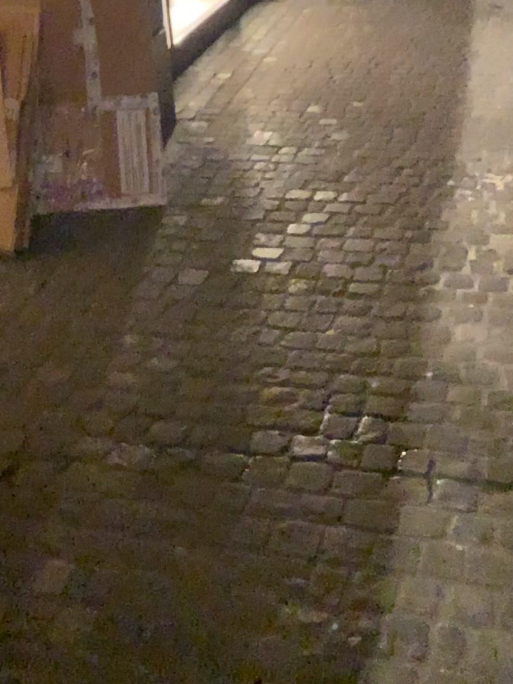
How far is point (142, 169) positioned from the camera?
12.0ft

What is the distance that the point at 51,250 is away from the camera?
336cm

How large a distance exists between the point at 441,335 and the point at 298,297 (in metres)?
0.46

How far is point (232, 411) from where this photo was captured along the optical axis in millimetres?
2467

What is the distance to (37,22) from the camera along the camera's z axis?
3.40 metres

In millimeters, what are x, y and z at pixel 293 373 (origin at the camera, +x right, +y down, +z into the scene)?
(96, 80, 2606)

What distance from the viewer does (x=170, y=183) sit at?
152 inches

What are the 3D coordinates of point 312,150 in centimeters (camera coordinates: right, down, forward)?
(23, -79, 411)

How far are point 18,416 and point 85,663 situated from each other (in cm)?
83

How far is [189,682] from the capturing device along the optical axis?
1.75m

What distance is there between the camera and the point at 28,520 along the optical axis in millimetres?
2141

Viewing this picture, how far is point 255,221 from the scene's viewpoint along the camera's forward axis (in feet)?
11.5

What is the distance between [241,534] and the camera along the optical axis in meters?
2.07

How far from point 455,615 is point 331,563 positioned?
26 centimetres

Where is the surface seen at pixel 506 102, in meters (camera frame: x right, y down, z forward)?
(1.16, -1.10, 4.57)
